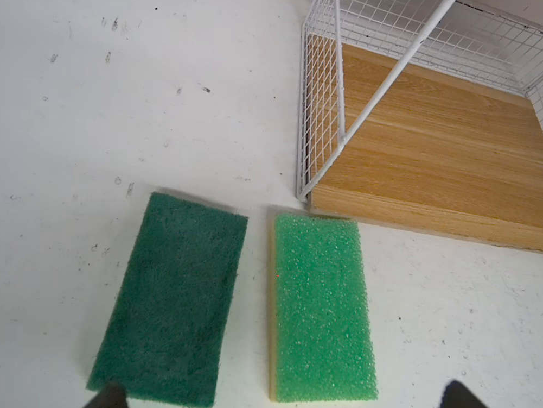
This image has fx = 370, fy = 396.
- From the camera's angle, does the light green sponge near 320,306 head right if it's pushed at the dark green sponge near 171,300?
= no
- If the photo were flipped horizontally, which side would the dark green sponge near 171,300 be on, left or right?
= right
